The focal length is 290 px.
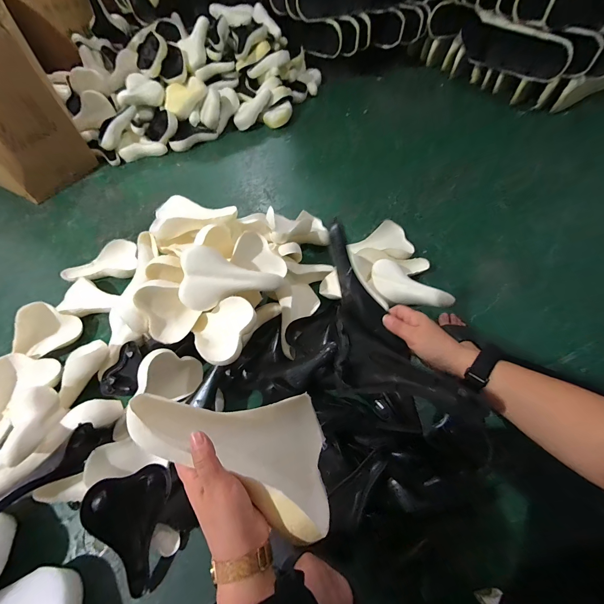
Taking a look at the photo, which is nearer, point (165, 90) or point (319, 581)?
point (319, 581)

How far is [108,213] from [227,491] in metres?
1.363

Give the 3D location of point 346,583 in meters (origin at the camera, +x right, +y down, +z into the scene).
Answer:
(0.082, 0.517, 0.526)

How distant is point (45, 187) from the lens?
1.299m

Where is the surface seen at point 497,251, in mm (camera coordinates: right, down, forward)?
(746, -194, 1092)

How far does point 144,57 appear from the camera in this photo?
1.455 meters

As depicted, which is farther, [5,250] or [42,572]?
[5,250]

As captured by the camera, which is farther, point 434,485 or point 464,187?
point 464,187

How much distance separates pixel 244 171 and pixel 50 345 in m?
1.041

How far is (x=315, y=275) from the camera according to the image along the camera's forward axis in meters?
0.934

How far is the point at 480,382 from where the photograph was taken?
1.221 ft

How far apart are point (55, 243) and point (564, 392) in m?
1.609

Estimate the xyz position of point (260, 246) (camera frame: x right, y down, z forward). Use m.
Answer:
(-0.118, -0.158, 0.819)

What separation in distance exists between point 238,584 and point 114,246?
1.170 meters

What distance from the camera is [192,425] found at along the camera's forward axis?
0.309m

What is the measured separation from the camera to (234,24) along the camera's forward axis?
5.328 feet

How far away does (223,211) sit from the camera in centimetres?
88.0

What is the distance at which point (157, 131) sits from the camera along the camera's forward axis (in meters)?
1.470

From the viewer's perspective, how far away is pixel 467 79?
1757 millimetres

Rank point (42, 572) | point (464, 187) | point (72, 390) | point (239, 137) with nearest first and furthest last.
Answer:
1. point (42, 572)
2. point (72, 390)
3. point (464, 187)
4. point (239, 137)

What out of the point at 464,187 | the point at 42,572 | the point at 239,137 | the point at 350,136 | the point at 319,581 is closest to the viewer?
the point at 319,581

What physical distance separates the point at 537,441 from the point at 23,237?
1742 millimetres

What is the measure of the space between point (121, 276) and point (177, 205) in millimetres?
374
